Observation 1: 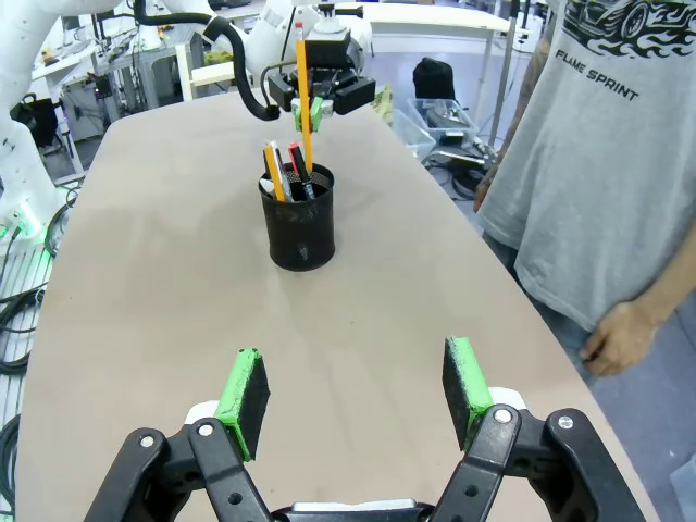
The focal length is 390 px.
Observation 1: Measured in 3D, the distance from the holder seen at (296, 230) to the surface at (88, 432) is 12 inches.
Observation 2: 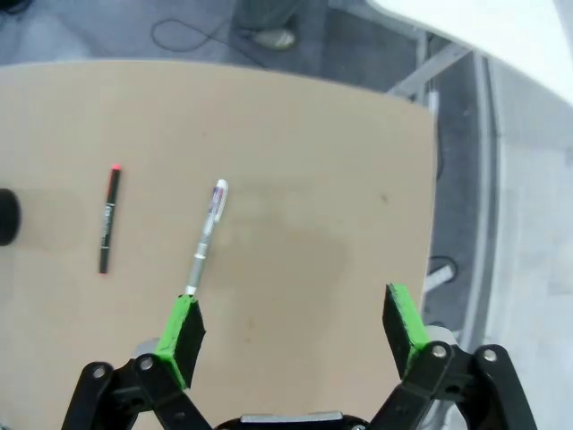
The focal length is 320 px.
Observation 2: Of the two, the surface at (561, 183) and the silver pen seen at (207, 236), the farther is the surface at (561, 183).
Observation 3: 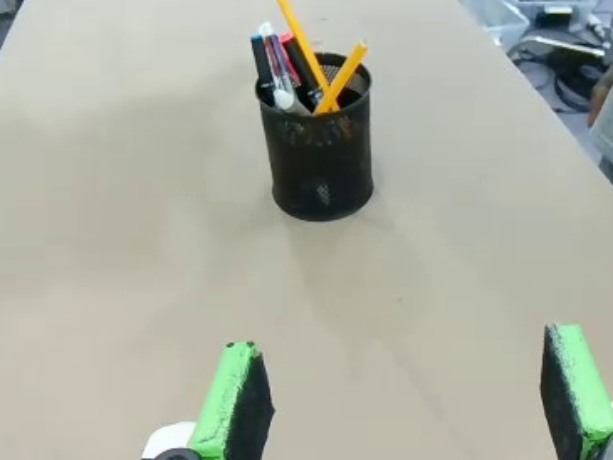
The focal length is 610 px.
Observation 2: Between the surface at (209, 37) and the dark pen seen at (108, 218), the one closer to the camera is the dark pen seen at (108, 218).
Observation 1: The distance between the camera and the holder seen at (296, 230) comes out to 16 inches.
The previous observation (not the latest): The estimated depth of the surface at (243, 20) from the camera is 43 inches.
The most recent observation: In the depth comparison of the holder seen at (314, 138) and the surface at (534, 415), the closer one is the surface at (534, 415).
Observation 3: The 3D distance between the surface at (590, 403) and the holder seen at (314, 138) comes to 12 inches.
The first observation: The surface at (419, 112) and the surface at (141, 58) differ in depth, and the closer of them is the surface at (141, 58).
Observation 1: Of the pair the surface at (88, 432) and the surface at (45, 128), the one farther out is the surface at (45, 128).
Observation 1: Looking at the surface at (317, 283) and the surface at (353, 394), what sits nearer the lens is the surface at (353, 394).
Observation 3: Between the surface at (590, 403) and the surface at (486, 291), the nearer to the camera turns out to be the surface at (590, 403).
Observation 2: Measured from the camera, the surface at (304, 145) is 15 inches away.
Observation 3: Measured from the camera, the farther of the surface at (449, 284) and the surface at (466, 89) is the surface at (466, 89).
